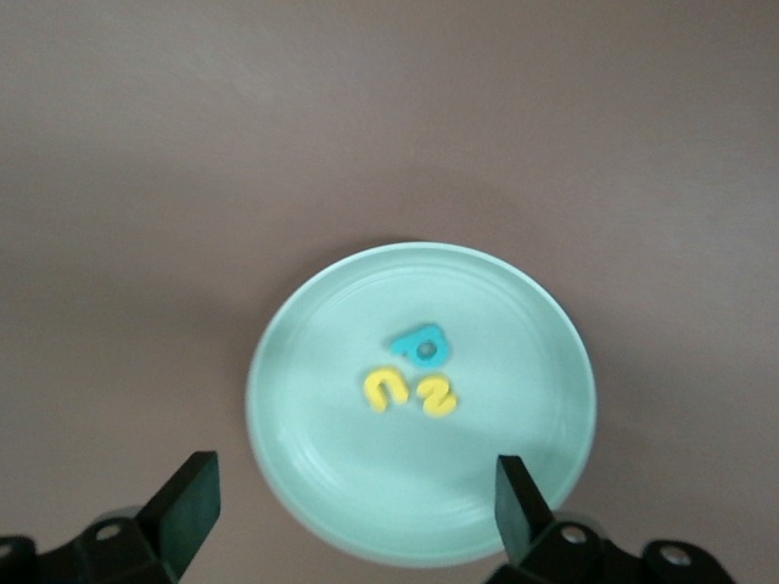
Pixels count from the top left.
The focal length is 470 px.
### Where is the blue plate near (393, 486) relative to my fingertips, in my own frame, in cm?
right by 1.3 cm, then down by 8.0 cm, then forward by 13.1 cm

